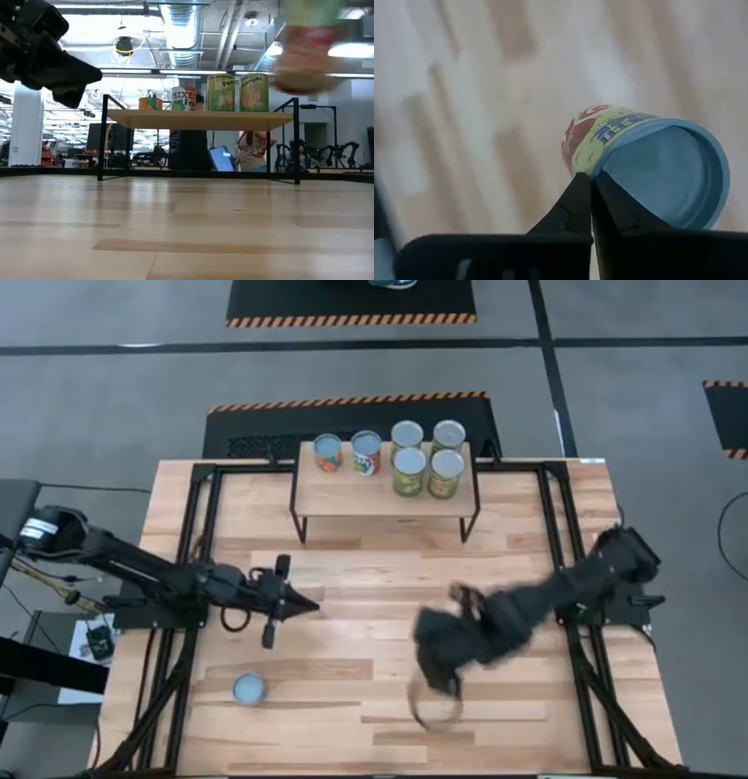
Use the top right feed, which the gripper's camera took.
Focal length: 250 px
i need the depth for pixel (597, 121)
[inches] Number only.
5.4

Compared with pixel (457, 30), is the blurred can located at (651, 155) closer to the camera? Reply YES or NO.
YES

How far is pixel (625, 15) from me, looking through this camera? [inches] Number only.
11.4

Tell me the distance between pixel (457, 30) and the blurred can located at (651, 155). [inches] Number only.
10.2

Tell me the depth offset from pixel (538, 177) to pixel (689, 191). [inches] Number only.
-6.4

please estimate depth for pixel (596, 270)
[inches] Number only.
11.9

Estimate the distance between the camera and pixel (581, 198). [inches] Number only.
3.0

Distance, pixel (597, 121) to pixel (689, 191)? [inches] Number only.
2.4

